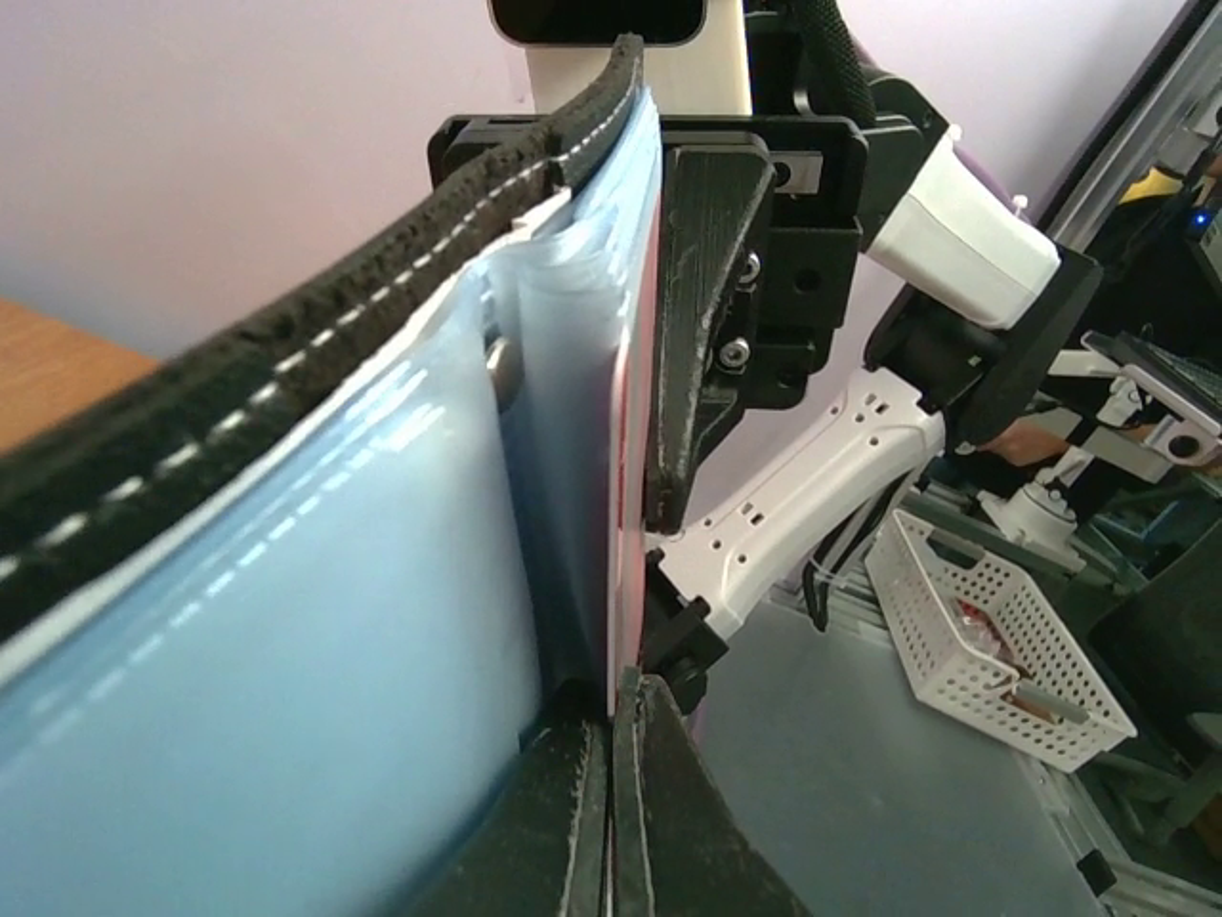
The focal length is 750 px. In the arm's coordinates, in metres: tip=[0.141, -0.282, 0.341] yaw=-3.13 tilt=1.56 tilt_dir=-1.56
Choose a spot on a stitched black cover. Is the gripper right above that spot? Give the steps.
Stitched black cover: pixel (104, 482)
Spot straight below the gripper: below the picture
Gap right in the picture ≈ -0.047 m
Gap up in the picture ≈ -0.033 m (as if seen from straight overhead; perspective puts the point's pixel above the landing spot)
Picture right, in the arm's axes = (cos(yaw), sin(yaw)) = (cos(-3.13), sin(-3.13)) = (-1.000, -0.012)
Picture up, in the arm's axes = (-sin(yaw), cos(yaw)) = (0.012, -1.000)
Move = gap right · picture right + gap up · picture up = -0.047 · (-1.000, -0.012) + (-0.033) · (0.012, -1.000) = (0.047, 0.034) m
New position = tip + move = (0.141, -0.282) + (0.047, 0.034) = (0.188, -0.248) m
Length of the move = √(0.047² + 0.034²) = 0.058 m
Lined up (within 0.02 m)? 0.058 ≥ 0.02, so no
